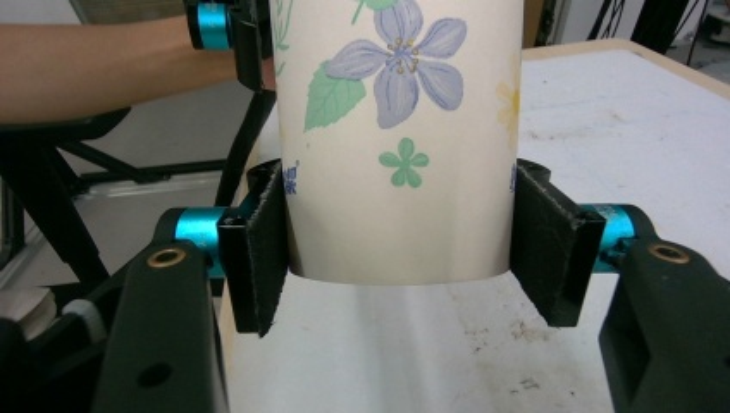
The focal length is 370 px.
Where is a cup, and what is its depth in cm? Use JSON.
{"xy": [398, 67], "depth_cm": 7.4}
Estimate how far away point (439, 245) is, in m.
0.079
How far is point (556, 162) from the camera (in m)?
0.340
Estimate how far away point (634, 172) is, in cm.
31.9
